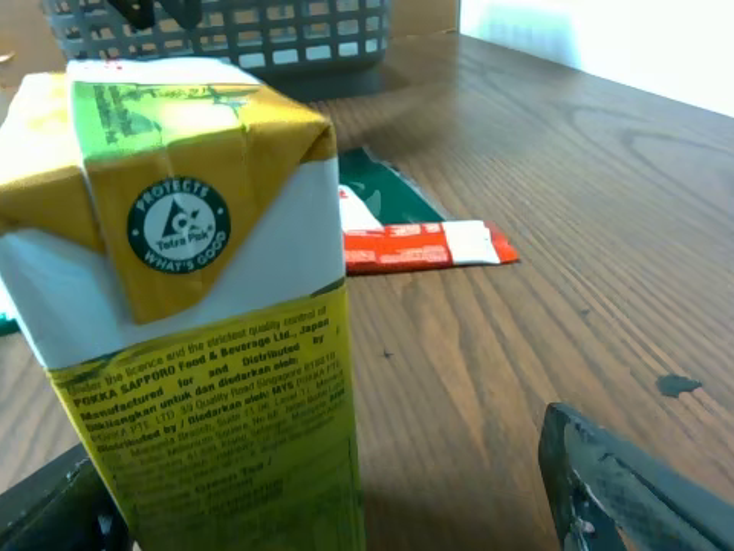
How far away from the viewer does the spot at (532, 466) sit? Round it. Tell me briefly. -> Depth: 3 inches.
Out of the spot at (132, 438) and the spot at (425, 86), which is closer in? Tell me briefly. -> That would be the spot at (132, 438).
What depth would a depth sensor at the camera report for the spot at (607, 394)? Round it. Tell me briefly. -> Depth: 8 inches.
How far is the spot at (607, 394) from the spot at (485, 345)? Round it. Tell me briefly. -> It comes to 2 inches.
